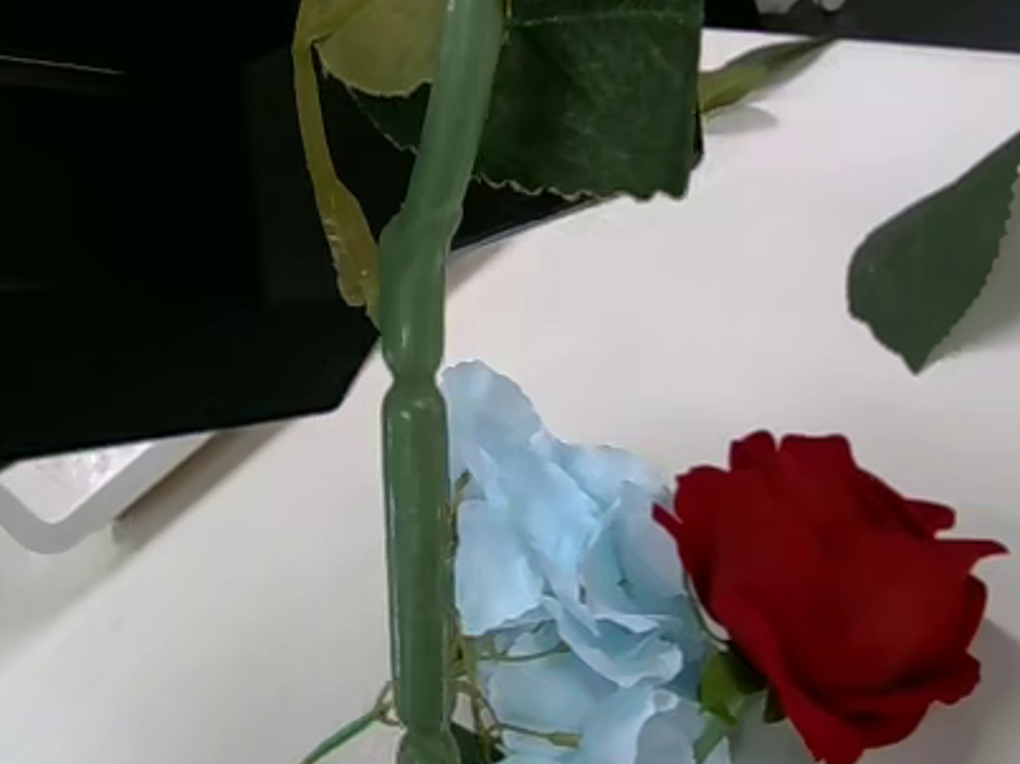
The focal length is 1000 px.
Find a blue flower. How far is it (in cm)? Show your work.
Pixel: (565, 593)
Edge pixels: (466, 635), (688, 595)
Apparent span = √((688 − 466)² + (635 − 595)²) = 226 px
Real span ≈ 6.4 cm
Distance from the camera = focal length × real span / apparent span = 1000 × 6.4 / 226 = 28.3 cm
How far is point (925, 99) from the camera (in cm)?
46.5
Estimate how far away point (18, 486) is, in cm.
57.2
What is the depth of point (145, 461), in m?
0.577
